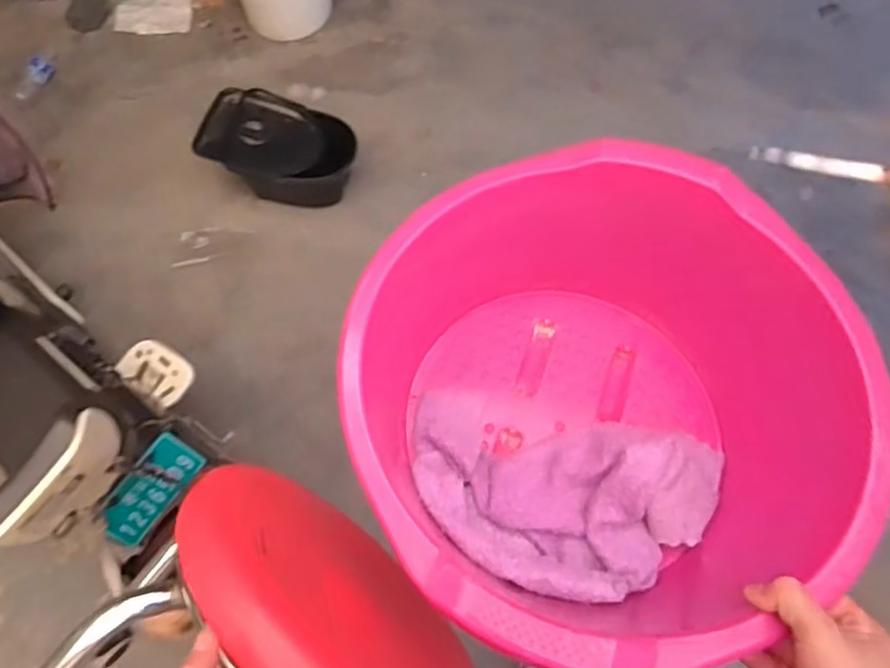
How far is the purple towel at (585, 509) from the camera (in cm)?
59.6
